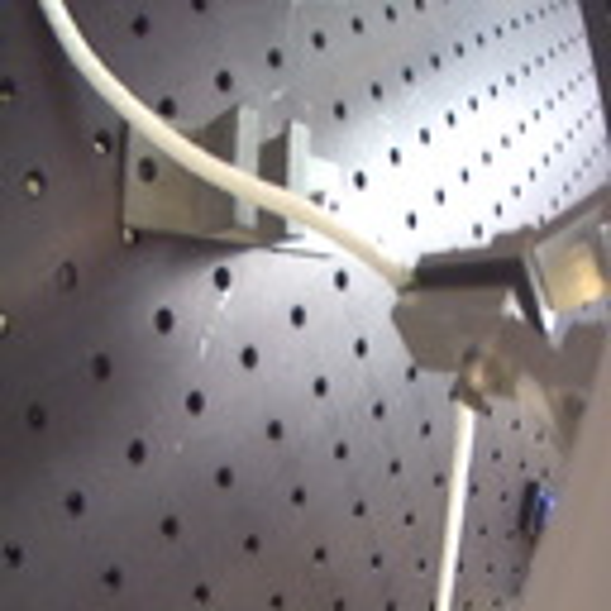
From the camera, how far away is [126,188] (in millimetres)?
154

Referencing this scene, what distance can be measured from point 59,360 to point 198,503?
64 mm

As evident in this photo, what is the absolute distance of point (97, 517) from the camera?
0.154m

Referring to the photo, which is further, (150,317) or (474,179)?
(474,179)

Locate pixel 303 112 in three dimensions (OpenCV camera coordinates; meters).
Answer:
(-0.003, -0.060, 0.197)

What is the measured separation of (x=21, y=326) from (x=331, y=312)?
121 millimetres

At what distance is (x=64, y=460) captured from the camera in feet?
0.483

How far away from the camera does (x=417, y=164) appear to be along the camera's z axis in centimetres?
23.7

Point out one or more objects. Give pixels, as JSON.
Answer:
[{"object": "cable", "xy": [264, 202]}, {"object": "fixture", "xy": [217, 188]}]

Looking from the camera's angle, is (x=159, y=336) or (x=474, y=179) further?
(x=474, y=179)

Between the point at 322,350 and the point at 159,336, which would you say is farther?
the point at 322,350

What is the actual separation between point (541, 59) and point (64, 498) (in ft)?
1.137

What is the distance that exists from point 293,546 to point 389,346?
0.080 m

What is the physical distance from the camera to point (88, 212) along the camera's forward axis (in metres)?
0.150

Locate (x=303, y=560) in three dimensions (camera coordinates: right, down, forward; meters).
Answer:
(-0.003, 0.081, 0.204)

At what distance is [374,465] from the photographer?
0.739 feet

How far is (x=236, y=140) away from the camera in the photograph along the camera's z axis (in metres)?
0.148

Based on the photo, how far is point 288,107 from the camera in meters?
0.193
